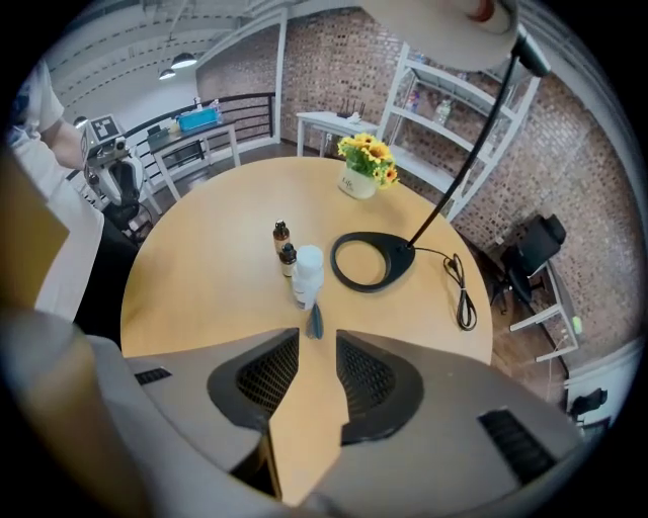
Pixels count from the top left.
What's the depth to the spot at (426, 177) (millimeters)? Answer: That's 1128 millimeters.
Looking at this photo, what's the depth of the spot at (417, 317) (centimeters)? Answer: 26.6 centimeters.
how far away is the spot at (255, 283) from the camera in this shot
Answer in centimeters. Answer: Roughly 26.8 centimeters from the viewpoint.
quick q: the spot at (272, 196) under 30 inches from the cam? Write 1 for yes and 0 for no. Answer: 1
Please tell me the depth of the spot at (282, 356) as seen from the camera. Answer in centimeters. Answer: That's 8.5 centimeters.
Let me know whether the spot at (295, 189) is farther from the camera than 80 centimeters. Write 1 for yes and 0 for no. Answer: 0
